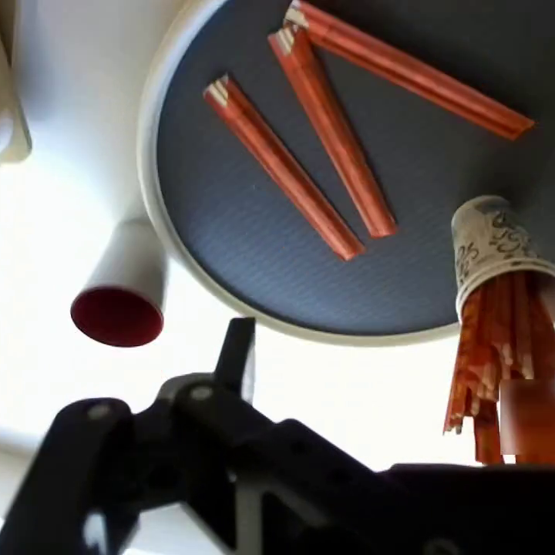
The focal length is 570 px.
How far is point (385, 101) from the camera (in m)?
0.47
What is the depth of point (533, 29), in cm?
43.0
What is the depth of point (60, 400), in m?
0.81
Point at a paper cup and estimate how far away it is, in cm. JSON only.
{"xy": [116, 307], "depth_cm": 55.3}
